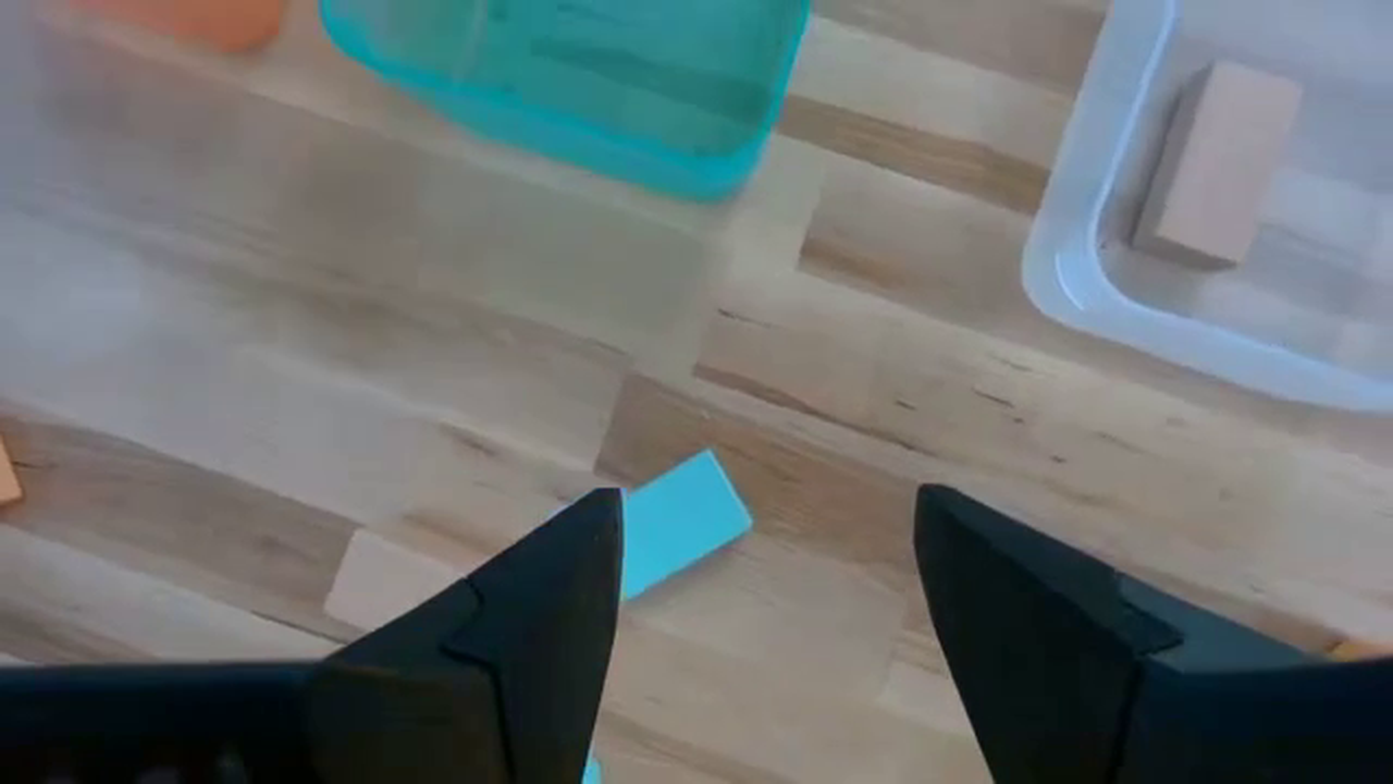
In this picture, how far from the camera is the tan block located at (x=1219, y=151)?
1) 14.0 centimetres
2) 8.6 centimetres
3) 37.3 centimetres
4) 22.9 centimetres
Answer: 4)
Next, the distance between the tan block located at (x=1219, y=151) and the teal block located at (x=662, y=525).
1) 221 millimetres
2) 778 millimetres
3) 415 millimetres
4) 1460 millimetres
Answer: 1)
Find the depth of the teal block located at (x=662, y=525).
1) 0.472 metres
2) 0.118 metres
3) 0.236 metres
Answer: 3)
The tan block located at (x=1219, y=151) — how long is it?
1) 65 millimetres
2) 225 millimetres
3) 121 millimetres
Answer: 1)
